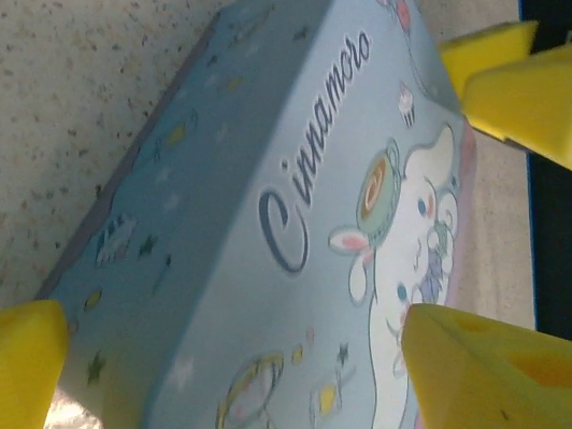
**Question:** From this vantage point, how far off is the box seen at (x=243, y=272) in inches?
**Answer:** 3.5

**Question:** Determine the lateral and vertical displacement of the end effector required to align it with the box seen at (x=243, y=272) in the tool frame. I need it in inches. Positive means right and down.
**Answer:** +0.1, -0.5

